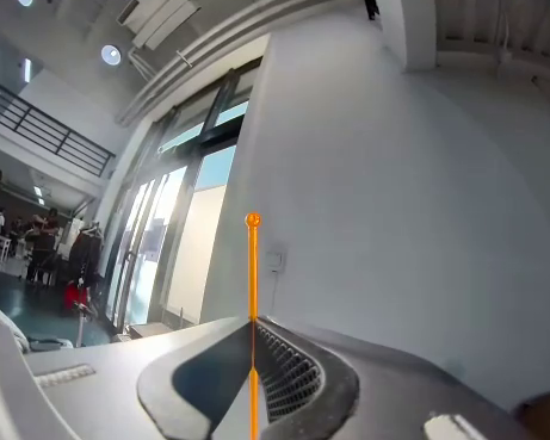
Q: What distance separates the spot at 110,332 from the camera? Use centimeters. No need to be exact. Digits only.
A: 160
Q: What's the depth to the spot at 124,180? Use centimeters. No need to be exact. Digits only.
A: 314
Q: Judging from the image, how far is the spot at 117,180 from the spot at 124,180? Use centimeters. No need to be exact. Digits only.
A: 19
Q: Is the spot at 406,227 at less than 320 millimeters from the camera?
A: no
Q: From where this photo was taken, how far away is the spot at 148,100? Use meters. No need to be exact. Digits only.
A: 3.41
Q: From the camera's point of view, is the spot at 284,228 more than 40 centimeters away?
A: yes
